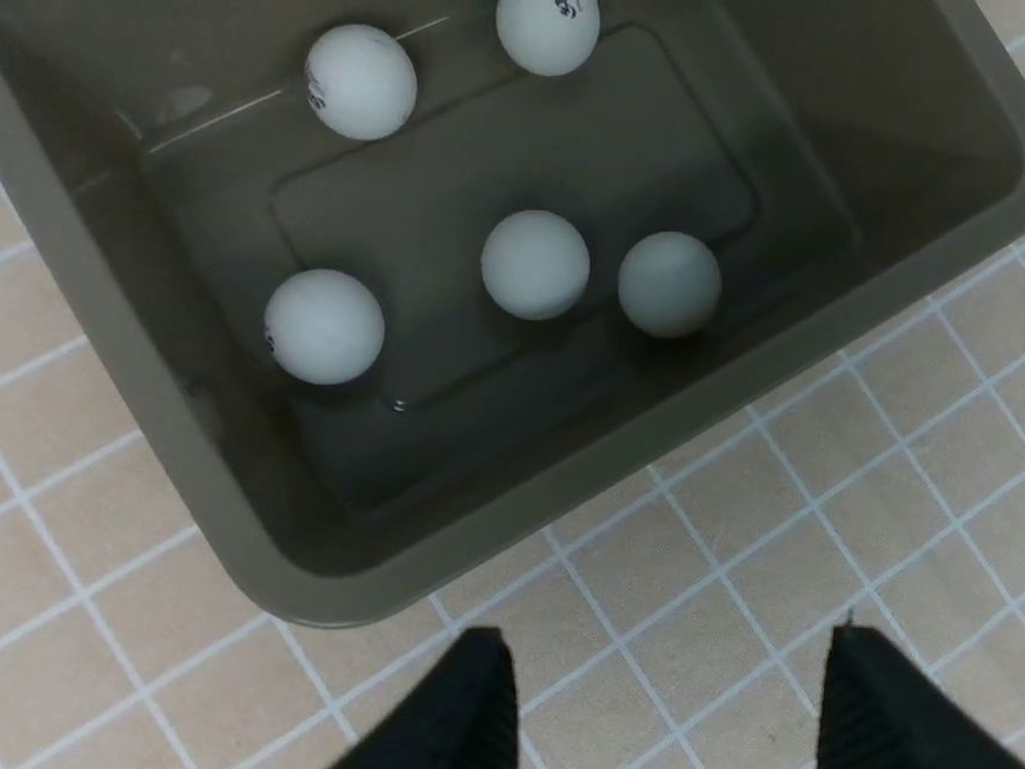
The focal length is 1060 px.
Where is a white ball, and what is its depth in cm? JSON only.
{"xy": [359, 68], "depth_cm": 38.5}
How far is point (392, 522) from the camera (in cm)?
38.5
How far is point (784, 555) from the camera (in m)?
0.418
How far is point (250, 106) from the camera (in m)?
0.405
